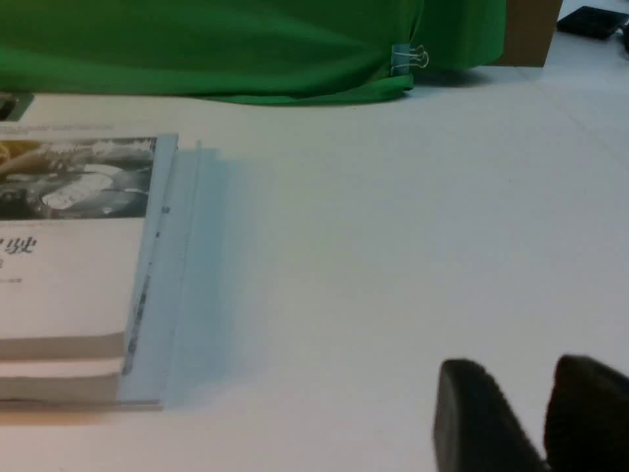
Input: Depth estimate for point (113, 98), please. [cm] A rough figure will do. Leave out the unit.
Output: 49
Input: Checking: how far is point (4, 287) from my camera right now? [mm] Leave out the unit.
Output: 245
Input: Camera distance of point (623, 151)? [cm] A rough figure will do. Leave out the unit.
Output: 44
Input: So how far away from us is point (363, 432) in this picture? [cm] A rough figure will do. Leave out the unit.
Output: 24
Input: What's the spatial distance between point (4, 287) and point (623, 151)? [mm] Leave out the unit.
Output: 411
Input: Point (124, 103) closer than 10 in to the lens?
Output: No.
